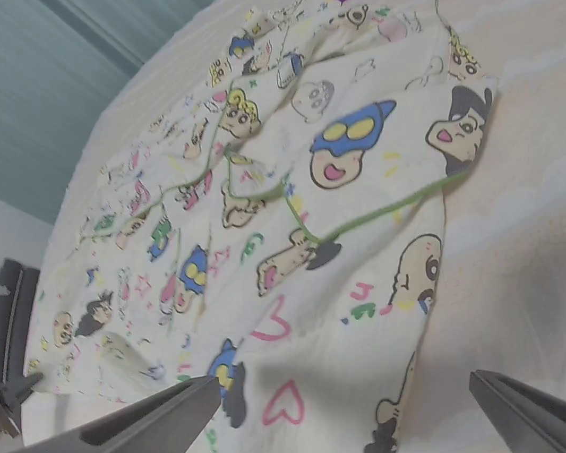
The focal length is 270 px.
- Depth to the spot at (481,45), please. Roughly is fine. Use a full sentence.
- The spot at (481,45) appears at a camera distance of 14 cm.
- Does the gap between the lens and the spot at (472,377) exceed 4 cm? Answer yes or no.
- Yes.
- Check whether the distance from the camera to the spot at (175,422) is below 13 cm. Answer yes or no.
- Yes.
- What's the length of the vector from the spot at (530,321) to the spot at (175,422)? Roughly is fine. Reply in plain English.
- Straight-line distance, the spot at (530,321) to the spot at (175,422): 13 cm.
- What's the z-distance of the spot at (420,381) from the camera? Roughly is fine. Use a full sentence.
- The spot at (420,381) lies at roughly 9 cm from the camera.
